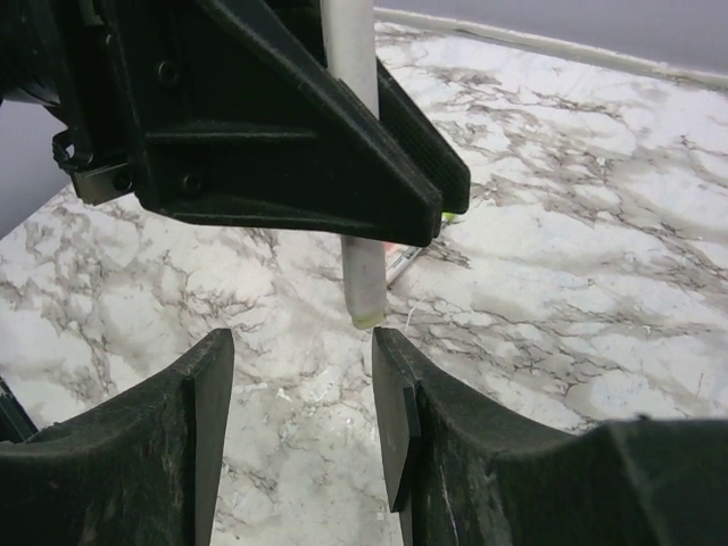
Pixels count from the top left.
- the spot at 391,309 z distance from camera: 46 centimeters
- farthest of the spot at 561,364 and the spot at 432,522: the spot at 561,364
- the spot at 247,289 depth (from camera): 51 centimeters
